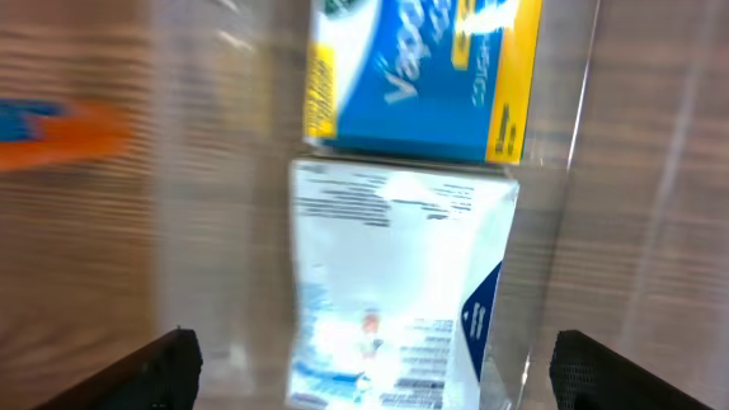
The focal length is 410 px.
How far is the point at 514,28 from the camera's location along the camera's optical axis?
0.136 metres

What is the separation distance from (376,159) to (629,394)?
0.108 meters

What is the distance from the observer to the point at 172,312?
0.231m

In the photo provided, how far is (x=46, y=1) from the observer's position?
203 millimetres

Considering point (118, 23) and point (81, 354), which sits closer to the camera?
point (118, 23)

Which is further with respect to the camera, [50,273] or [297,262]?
[50,273]

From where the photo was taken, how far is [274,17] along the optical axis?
0.186 metres

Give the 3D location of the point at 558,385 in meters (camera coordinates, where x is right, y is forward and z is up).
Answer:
(0.043, 0.091, -0.040)

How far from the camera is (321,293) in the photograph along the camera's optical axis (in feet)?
0.538

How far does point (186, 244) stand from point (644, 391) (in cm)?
20.9

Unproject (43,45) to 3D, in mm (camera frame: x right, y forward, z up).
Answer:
(-163, 209, 81)

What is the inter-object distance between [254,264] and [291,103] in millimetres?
85

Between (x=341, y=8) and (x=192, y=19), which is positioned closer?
(x=341, y=8)

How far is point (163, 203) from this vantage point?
0.217 m

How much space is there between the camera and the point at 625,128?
171 mm

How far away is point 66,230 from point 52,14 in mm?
113

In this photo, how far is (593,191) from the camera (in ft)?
0.585

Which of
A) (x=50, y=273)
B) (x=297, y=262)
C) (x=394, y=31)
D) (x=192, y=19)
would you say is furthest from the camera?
(x=50, y=273)

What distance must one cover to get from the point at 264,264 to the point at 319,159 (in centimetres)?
8.4

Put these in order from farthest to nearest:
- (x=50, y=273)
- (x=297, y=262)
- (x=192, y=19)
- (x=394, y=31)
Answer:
(x=50, y=273), (x=192, y=19), (x=297, y=262), (x=394, y=31)

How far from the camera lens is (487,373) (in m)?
0.205

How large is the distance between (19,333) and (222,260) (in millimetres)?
150

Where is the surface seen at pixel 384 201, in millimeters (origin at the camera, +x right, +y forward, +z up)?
(7, 151, 1)
